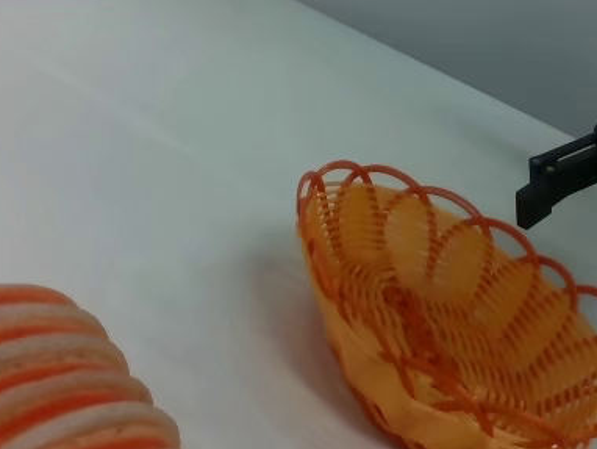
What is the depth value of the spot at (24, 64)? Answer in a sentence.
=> The estimated depth of the spot at (24, 64) from the camera is 52.1 cm.
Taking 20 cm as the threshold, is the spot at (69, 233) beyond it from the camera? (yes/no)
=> Yes
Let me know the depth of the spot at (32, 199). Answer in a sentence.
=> The camera sees the spot at (32, 199) at a depth of 40.0 cm.
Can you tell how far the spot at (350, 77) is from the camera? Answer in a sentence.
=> The depth of the spot at (350, 77) is 73.5 cm.
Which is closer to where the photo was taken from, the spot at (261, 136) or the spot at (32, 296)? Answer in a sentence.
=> Out of the spot at (261, 136) and the spot at (32, 296), closest to the camera is the spot at (32, 296).
